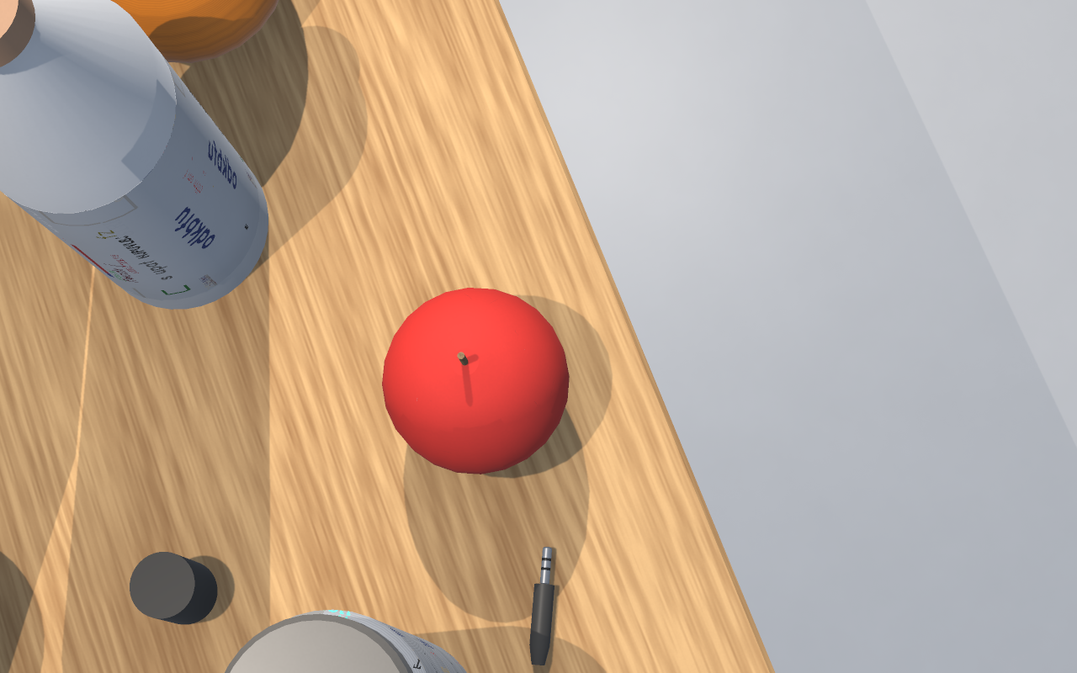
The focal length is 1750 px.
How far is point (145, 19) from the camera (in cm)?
65.6
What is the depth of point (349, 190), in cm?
69.5
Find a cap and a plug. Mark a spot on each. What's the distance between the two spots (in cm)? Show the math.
Cap: at (172, 588), depth ≈ 63.2 cm
Plug: at (542, 612), depth ≈ 64.2 cm
Offset across the image ≈ 13.4 cm
Depth offset = 64.2 - 63.2 = 1.0 cm
Total distance = sqrt(offset across the image^2 + depth offset^2) = sqrt(13.4^2 + 1.0^2) = 13.4 cm
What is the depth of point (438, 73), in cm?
70.3
